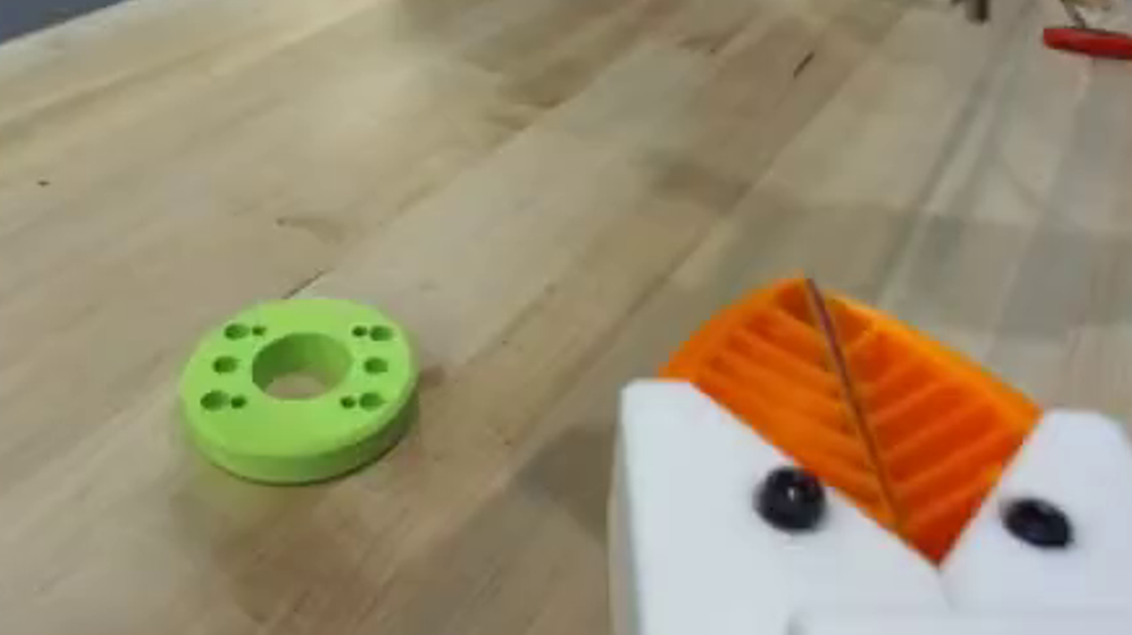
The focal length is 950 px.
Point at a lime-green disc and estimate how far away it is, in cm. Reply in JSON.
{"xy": [300, 376], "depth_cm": 39.3}
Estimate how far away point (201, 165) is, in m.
0.513
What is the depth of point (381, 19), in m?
0.681
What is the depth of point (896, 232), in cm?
51.8
